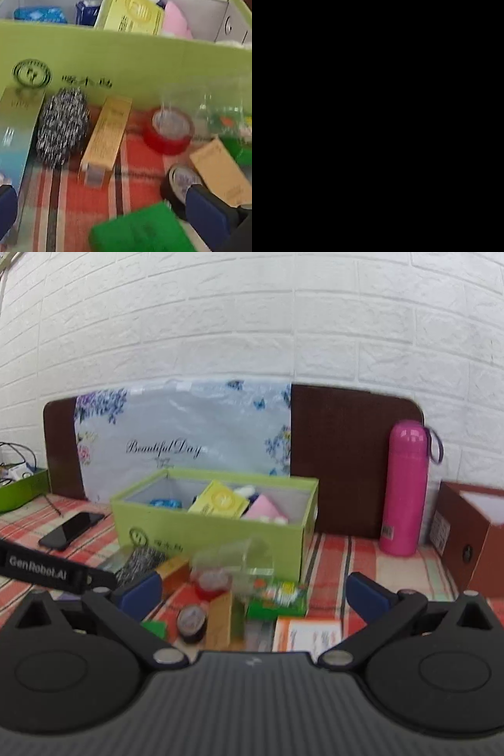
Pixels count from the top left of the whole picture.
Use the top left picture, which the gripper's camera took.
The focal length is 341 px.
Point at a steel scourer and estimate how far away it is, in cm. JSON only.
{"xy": [61, 131], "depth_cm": 26.2}
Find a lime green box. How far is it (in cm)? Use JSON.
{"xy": [128, 67], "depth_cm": 29.6}
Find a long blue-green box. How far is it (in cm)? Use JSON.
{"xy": [7, 144], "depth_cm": 25.5}
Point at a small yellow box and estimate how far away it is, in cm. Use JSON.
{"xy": [105, 140], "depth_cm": 26.3}
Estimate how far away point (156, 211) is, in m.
0.231
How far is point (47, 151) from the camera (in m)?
0.255
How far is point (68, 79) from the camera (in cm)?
30.7
